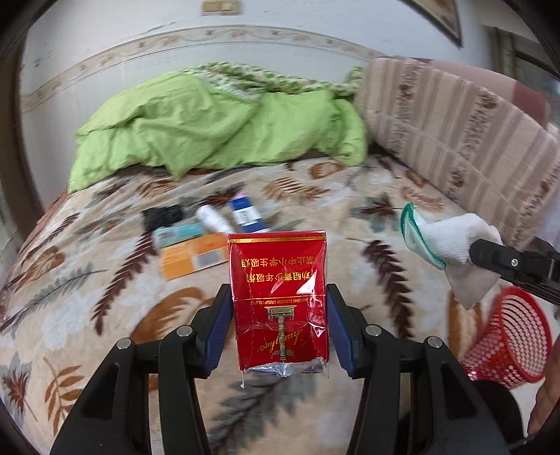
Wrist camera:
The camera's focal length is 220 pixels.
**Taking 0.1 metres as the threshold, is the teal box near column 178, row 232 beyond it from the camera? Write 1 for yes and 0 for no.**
1

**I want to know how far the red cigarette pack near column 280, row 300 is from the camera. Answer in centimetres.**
About 11.0 centimetres

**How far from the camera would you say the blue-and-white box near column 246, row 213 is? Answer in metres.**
About 0.345 metres

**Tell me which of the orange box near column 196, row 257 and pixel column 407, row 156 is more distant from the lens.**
Pixel column 407, row 156

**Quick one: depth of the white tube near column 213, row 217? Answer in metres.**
About 0.347 metres

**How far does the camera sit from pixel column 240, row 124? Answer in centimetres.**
About 58.6 centimetres

